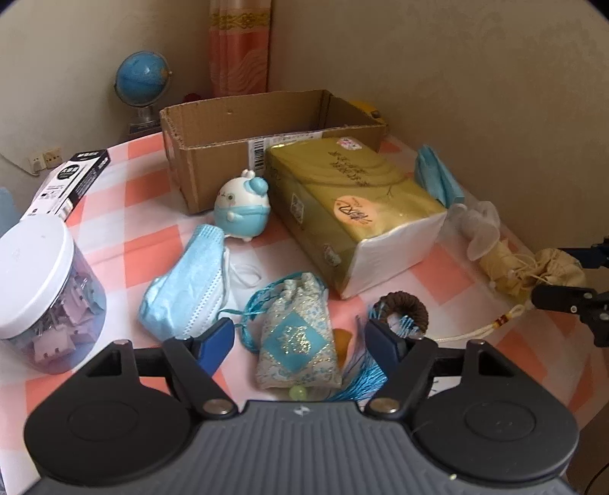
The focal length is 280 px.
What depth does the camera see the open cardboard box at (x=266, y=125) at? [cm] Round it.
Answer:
35 centimetres
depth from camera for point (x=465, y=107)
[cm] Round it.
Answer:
30 centimetres
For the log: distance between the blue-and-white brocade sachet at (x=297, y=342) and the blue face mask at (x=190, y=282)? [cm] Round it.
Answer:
7 centimetres
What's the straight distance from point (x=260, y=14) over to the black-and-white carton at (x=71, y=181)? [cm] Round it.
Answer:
71 centimetres
